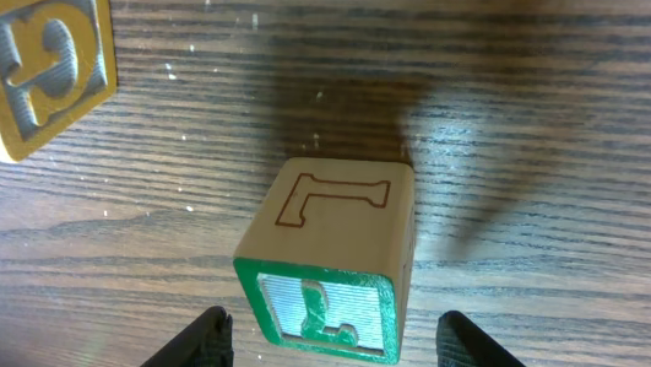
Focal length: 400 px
the green-faced cube at (325, 273) depth from viewpoint (inches): 2.8
the spot at (536, 309) depth value (inches): 4.1
larger camera distance the yellow-framed cube at (36, 63) or the spot at (470, 306): spot at (470, 306)
